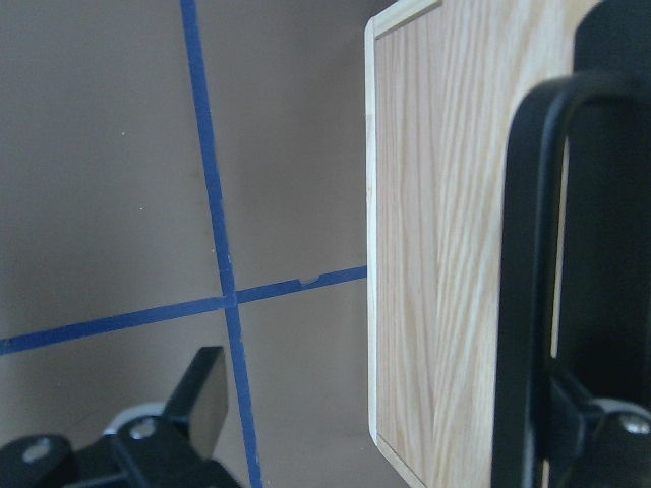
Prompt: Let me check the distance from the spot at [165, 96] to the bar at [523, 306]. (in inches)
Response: 10.3

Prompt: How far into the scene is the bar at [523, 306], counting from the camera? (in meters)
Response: 0.125

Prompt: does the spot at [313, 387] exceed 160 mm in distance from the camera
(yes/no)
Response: Yes

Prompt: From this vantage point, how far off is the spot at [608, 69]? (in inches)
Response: 5.5

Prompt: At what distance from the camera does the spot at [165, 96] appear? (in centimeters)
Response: 30.2

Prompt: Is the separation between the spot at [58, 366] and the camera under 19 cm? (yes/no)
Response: No

